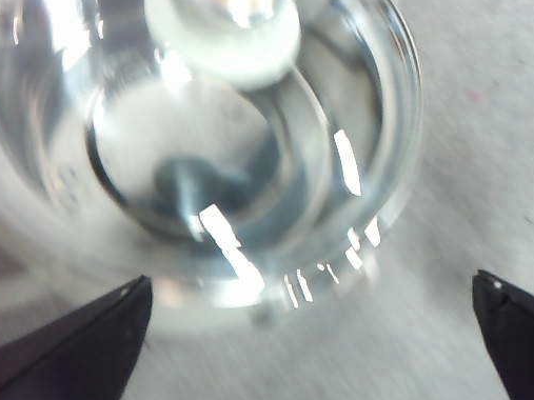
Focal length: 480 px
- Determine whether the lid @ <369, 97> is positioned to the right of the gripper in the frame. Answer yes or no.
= Yes.
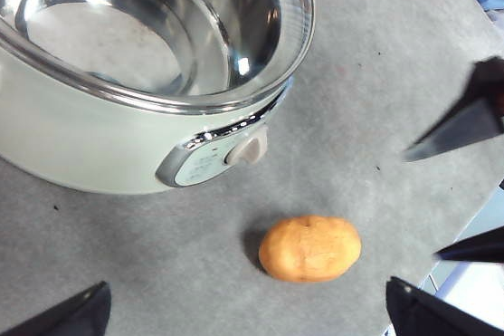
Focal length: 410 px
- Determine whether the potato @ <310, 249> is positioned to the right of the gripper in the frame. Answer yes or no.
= Yes.
